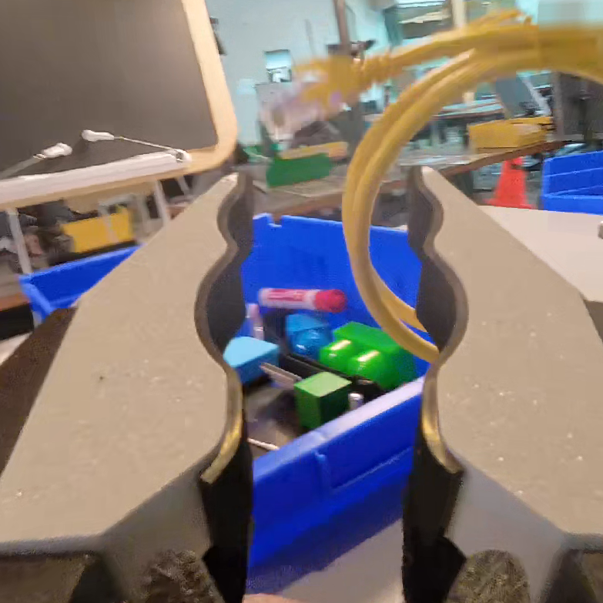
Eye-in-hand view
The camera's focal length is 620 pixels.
Prompt: How much distance separates the camera from the surface at (484, 67)?
Response: 15.5cm

Prompt: What is the distance between the camera and the surface at (479, 32)?
Response: 15.5cm

Prompt: Which sits closer to the camera, the surface at (485, 148) or the surface at (170, 95), in this frame?
Response: the surface at (170, 95)

Prompt: The surface at (526, 447) is how far from the camera?
Response: 7.2cm

